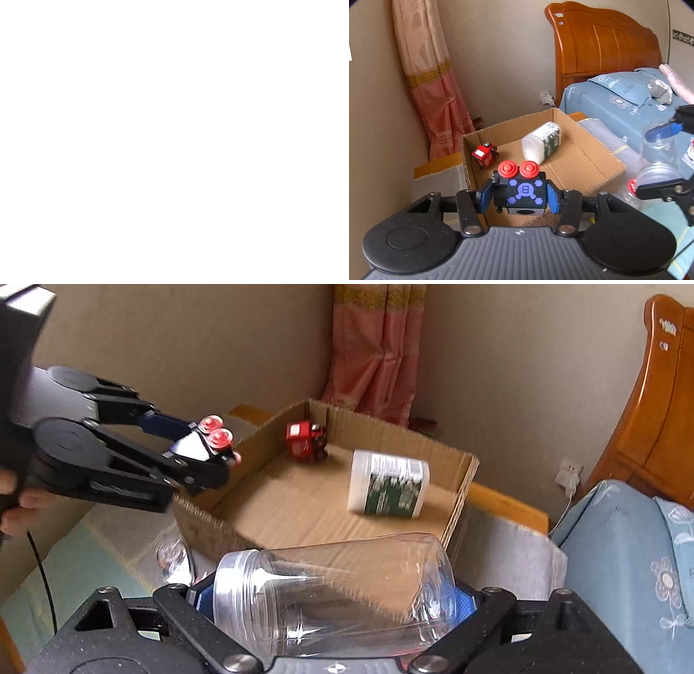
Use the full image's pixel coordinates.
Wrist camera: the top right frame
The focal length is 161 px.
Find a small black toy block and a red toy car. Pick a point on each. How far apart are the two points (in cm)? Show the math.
Small black toy block: pixel (526, 197), depth: about 12.8 cm
Red toy car: pixel (485, 155), depth: about 30.9 cm
Offset in the image plane: about 7.6 cm
Depth offset = 30.9 - 12.8 = 18.1 cm
Straight-line distance = sqrt(offset in the image plane^2 + depth offset^2) = sqrt(7.6^2 + 18.1^2) = 19.6 cm
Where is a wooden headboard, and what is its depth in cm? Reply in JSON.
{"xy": [597, 43], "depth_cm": 92.4}
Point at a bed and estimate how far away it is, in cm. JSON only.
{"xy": [597, 103], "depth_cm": 79.4}
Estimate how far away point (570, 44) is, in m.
0.870
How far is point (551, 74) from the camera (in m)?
1.136
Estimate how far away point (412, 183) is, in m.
0.336
